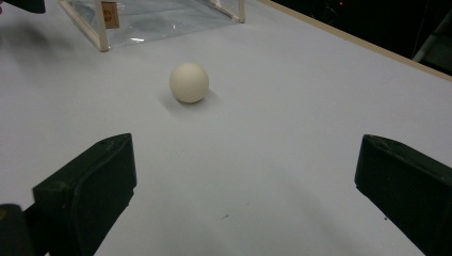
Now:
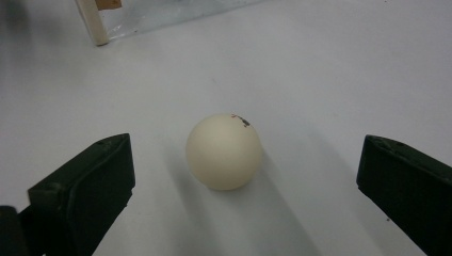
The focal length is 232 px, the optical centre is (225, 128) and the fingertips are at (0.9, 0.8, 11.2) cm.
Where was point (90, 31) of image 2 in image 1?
[98, 41]
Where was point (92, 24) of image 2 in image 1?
[101, 36]
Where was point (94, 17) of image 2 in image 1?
[103, 32]
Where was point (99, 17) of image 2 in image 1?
[105, 33]
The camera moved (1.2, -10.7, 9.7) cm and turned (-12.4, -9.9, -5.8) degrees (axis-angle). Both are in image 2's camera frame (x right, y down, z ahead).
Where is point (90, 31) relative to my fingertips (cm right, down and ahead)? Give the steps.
Match in image 1: (98, 41)
Lens distortion: small
With the camera's turn undone = (98, 41) rotated by (12.4, 9.9, 5.8) degrees = (147, -24)
Disparity in x = 147 − 90 = 57 px
Pixels from centre = 147 − 225 = -78 px
Depth = (focal length × move right − pixels from centre × move ahead) / disparity = (232 × 1.2 − (-78) × 9.7) / 57 = (278.4 − (-756.6)) / 57 = 1035 / 57 = 18.2 cm
Right of the camera = (x − centre x) × depth / focal length = (90 − 225) × 18.2 / 232 = -10.6 cm
Down from the camera = (y − centre y) × depth / focal length = (31 − 128) × 18.2 / 232 = -7.6 cm
From the fingertips = (right, down, depth) − fingertips = (-10.6, -7.6, 18.2) − (0.9, 0.8, 11.2) = (-11.5, -8.4, 7.0) cm
If I closed now, would that point be between the fingertips? no
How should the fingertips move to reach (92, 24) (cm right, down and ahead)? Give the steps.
Match in image 1: (101, 36)
Lens distortion: small
With the camera's turn undone = (101, 36) rotated by (12.4, 9.9, 5.8) degrees = (150, -30)
Disparity in x = 150 − 92 = 58 px
Pixels from centre = 150 − 225 = -75 px
Depth = (focal length × move right − pixels from centre × move ahead) / disparity = (232 × 1.2 − (-75) × 9.7) / 58 = (278.4 − (-727.5)) / 58 = 1005.9 / 58 = 17.3 cm
Right of the camera ≈ -10.0 cm
Down from the camera ≈ -7.9 cm
From the fingertips = (right, down, depth) − fingertips = (-10.0, -7.9, 17.3) − (0.9, 0.8, 11.2) = (-10.9, -8.7, 6.1) cm
If I closed now, would that point be between the fingertips? no
